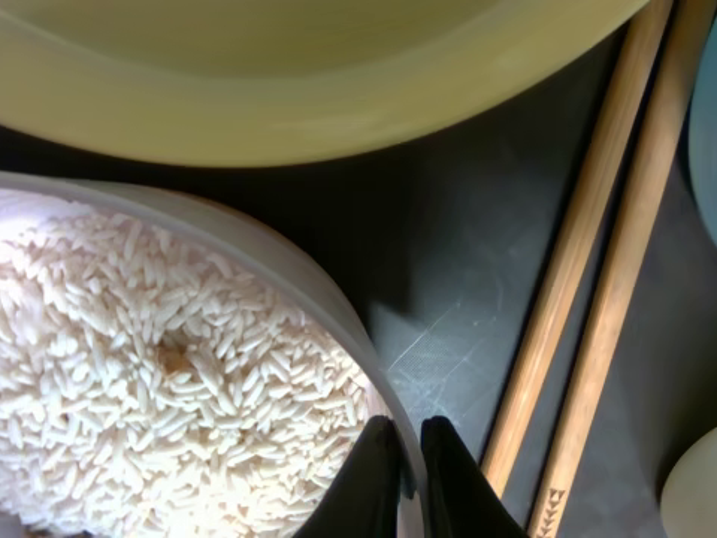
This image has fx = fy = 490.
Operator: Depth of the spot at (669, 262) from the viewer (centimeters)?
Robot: 10.7 cm
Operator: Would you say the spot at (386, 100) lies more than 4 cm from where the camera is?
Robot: yes
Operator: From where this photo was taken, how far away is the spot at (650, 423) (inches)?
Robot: 5.0 in
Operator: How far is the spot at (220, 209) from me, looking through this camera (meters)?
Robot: 0.098 m
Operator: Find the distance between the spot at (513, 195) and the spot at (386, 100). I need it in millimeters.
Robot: 36 mm
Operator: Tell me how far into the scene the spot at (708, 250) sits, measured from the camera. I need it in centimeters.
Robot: 10.6 cm
